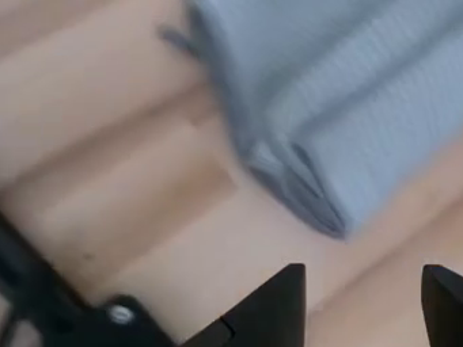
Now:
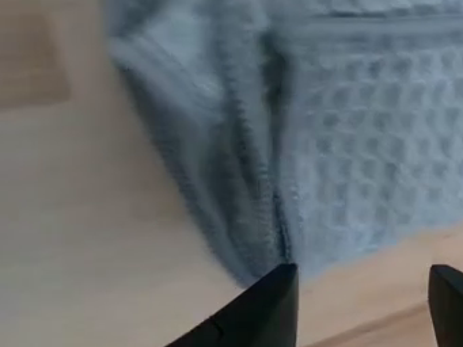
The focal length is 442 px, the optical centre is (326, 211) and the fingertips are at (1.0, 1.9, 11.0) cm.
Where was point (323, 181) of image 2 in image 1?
[342, 178]
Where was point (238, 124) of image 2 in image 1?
[295, 173]
